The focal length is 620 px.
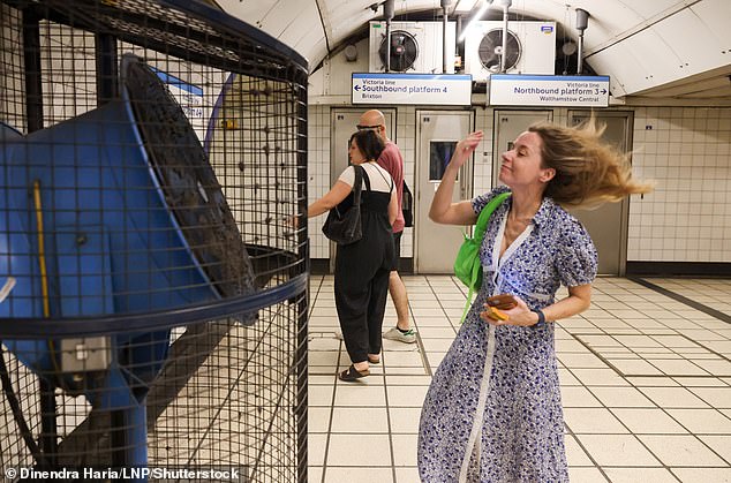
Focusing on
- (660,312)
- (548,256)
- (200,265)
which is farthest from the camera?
(660,312)

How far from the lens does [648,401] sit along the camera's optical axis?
3.64 meters

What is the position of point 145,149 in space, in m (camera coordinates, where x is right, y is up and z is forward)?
(-0.36, 0.15, 1.02)

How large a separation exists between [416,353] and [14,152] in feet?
12.2

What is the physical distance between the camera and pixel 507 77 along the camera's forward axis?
6.30 meters

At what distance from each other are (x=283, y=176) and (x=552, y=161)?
86 centimetres

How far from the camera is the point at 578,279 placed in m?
1.83

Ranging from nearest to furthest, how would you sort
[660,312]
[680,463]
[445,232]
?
[680,463]
[660,312]
[445,232]

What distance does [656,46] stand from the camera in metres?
6.02

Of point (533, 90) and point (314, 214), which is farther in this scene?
point (533, 90)

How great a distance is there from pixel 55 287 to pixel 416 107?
702cm

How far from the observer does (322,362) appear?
4.26 metres

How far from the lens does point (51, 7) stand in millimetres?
1125

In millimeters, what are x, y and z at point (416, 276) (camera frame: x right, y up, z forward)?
(655, -442, 7887)

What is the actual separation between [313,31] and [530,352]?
4872mm

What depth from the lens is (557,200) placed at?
1.93 meters

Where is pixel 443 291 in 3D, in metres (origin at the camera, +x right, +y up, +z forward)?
(0.87, -0.56, 6.91)

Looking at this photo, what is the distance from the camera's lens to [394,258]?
3.95m

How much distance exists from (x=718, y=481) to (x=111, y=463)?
8.41 feet

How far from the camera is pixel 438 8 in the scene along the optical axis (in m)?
7.54

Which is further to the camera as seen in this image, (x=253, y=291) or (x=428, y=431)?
(x=428, y=431)

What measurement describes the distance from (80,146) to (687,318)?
584 cm
